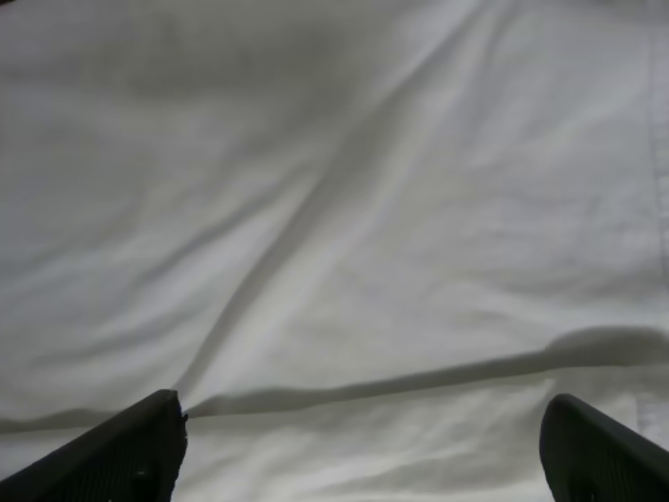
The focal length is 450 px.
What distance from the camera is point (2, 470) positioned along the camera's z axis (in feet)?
0.882

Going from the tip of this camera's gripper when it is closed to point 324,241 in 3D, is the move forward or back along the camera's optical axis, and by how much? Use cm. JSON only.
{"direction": "forward", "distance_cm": 9.2}

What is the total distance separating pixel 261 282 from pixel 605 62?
0.508ft

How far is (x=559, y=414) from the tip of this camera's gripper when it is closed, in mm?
39

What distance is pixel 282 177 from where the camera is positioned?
0.187 m

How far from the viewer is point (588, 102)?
15.0 cm

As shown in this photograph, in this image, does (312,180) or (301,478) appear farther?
(301,478)

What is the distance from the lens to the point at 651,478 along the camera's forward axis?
59mm

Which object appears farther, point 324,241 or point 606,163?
point 324,241

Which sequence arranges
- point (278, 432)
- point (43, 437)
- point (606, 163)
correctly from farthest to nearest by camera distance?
point (43, 437)
point (278, 432)
point (606, 163)

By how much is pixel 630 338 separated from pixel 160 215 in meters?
0.199

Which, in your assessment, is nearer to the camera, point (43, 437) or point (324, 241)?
point (324, 241)

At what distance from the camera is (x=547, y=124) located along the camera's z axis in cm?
15.5

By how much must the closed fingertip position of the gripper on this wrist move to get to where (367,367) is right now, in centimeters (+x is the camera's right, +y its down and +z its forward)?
(0.8, 1.5, 9.8)

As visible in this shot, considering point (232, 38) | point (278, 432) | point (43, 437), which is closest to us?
point (232, 38)

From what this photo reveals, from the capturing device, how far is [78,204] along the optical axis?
21.8 cm

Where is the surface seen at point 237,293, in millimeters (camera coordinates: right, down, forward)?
(-42, 19, 203)

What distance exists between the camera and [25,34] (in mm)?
208

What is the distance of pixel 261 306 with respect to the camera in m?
0.201

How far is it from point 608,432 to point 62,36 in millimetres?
244

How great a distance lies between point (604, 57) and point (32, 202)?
0.829 ft

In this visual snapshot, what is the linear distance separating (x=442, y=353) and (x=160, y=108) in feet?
0.515

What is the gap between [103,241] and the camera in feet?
0.716

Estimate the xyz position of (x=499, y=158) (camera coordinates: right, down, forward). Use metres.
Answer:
(0.061, -0.034, 0.162)

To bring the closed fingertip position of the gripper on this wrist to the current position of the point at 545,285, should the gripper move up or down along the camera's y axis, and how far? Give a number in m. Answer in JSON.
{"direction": "up", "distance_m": 0.022}

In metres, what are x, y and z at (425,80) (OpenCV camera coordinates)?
(0.034, -0.063, 0.164)

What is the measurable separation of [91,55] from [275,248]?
0.116 metres
